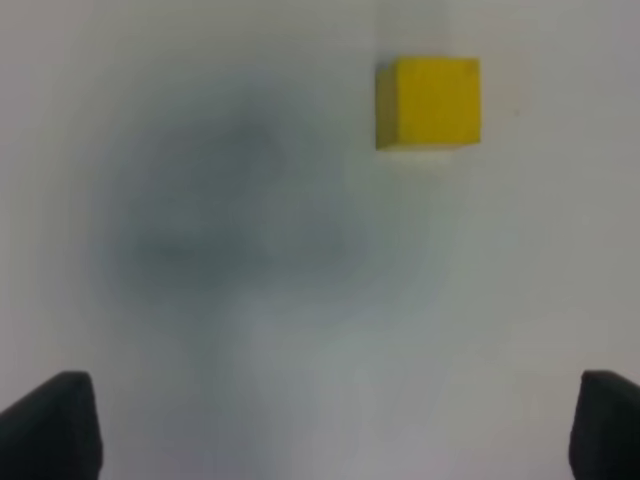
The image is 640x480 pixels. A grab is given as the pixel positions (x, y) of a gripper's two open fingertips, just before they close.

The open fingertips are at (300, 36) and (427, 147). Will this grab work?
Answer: No

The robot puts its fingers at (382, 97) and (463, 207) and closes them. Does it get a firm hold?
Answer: No

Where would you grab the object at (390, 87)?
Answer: [[355, 57], [479, 164]]

